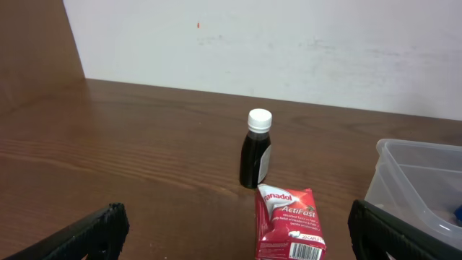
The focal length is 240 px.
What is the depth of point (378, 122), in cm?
53.4
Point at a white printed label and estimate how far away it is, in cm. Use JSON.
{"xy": [265, 157], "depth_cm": 32.1}
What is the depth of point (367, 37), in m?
0.504
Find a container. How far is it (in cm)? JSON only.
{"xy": [414, 191], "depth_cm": 21.2}
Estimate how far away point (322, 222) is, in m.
0.297
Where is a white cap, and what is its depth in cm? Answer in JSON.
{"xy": [260, 116], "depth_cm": 29.5}
